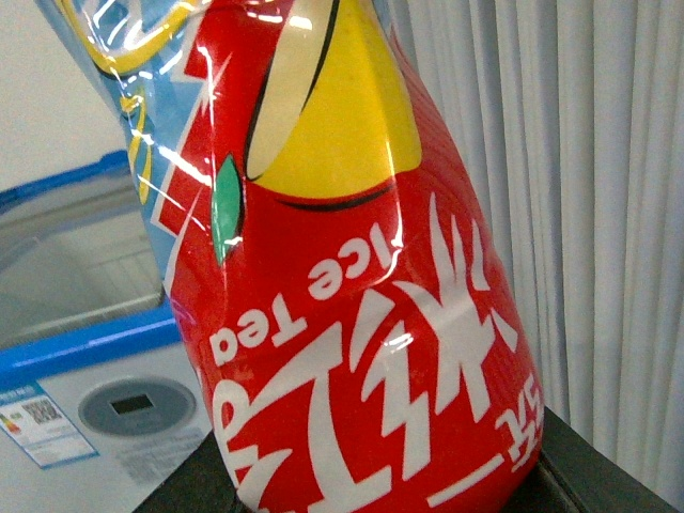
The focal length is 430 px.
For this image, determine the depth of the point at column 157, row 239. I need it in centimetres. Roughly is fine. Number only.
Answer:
7
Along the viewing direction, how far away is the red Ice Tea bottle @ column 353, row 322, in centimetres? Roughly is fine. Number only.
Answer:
6
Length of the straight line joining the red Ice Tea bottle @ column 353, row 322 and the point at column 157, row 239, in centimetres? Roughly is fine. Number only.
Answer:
3
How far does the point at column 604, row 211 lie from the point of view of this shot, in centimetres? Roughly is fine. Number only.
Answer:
40
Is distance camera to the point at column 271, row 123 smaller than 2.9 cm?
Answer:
No
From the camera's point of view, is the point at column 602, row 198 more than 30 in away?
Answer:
No
